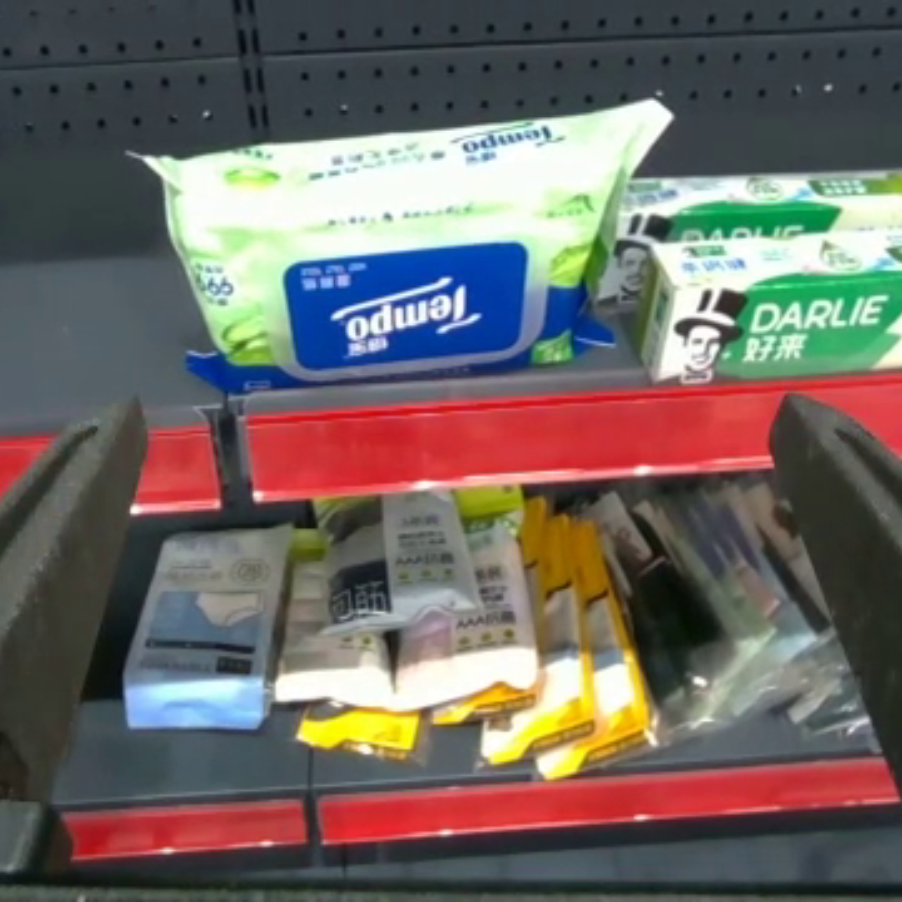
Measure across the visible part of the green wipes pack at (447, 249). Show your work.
Physical span ~ 17.7 cm
Endpoints: (190, 279), (613, 230)
Span in the image = sqrt((613 - 190)**2 + (279 - 230)**2) = 426 px
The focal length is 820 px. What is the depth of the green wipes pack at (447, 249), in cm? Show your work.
Distance = focal length * physical span / span in the image = 820 * 17.7 / 426 = 34.1 cm
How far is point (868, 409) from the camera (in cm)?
37.6
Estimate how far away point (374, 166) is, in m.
0.317
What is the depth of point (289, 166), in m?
0.319
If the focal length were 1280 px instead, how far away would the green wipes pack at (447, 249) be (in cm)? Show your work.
Distance = focal length * physical span / span in the image = 1280 * 17.7 / 426 = 53.2 cm
